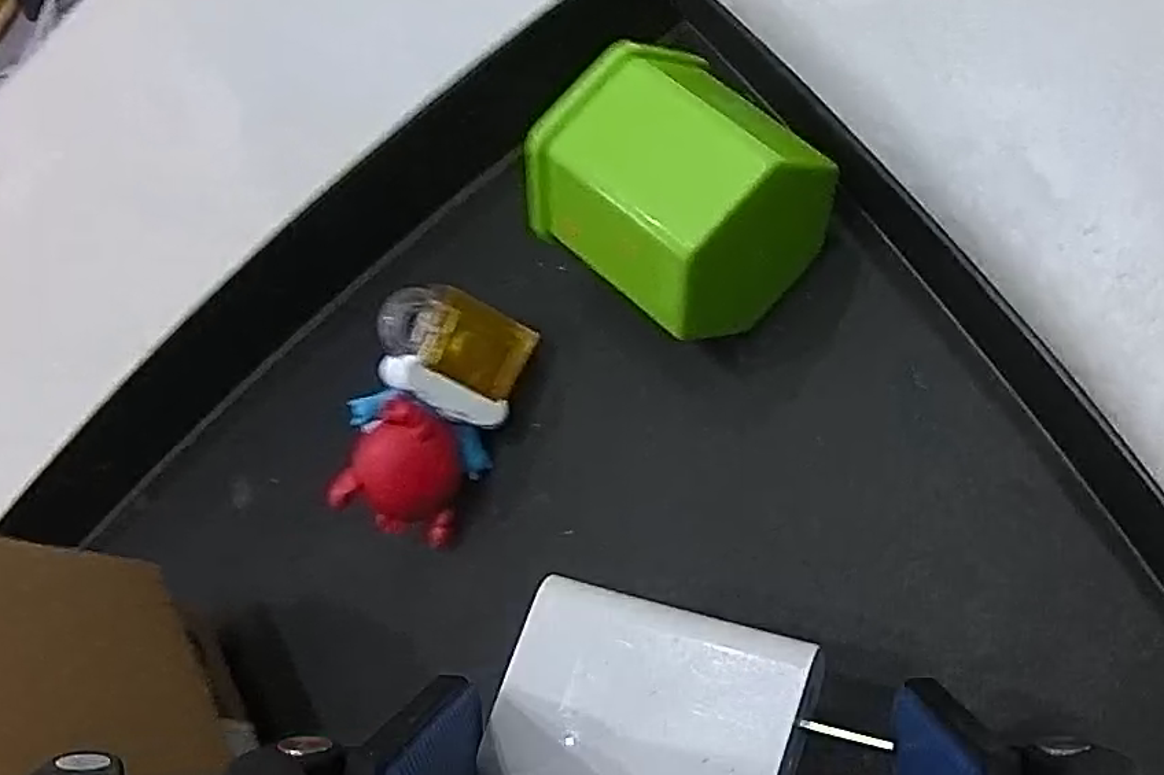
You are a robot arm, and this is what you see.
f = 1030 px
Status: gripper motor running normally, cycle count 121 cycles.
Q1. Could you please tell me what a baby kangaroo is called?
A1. A joey.

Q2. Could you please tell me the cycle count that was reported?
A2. The reported cycle count is 121 cycles.

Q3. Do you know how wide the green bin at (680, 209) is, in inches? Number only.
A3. 2.6

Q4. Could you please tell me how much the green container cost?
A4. Sorry, I can't tell.

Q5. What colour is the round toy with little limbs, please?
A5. The round toy is red.

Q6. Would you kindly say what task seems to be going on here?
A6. A gripper seems to be picking up or moving an object among various small items.

